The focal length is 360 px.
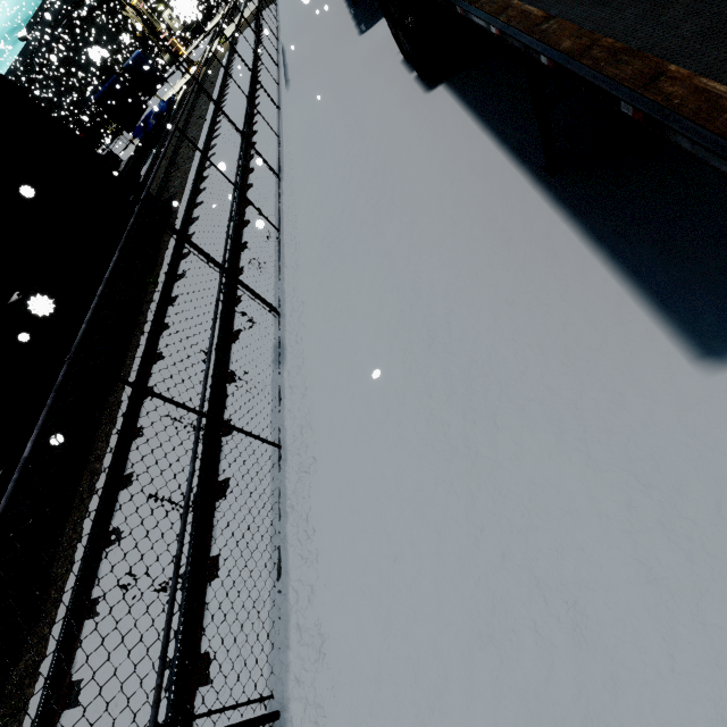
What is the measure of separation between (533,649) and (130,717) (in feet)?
11.9

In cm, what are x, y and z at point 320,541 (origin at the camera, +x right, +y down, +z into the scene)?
(-37, 155, 317)

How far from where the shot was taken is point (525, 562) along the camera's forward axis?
2410 millimetres

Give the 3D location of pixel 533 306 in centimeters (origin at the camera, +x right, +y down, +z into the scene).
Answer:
(161, -54, 344)

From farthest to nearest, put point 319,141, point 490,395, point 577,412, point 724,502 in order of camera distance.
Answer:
point 319,141
point 490,395
point 577,412
point 724,502

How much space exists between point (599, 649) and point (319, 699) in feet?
6.18

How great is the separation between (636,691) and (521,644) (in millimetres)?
567

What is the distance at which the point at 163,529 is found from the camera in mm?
4246

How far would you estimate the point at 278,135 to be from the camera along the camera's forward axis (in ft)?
29.5

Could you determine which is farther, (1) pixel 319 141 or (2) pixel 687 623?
(1) pixel 319 141

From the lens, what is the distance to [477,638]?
231 centimetres

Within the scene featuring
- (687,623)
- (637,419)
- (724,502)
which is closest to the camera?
(687,623)

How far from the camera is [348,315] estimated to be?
4.45 m

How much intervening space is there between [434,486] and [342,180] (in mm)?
5588

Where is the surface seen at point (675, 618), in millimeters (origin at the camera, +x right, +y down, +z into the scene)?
(1742, 1425, 2031)

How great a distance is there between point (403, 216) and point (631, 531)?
449 cm

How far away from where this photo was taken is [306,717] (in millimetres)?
2549

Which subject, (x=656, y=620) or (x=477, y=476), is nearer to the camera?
(x=656, y=620)

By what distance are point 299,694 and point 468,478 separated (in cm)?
199

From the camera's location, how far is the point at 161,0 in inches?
2014

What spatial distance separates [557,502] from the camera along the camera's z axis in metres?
2.52

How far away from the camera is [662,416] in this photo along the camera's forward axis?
2.54 meters

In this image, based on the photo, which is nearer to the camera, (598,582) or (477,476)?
(598,582)
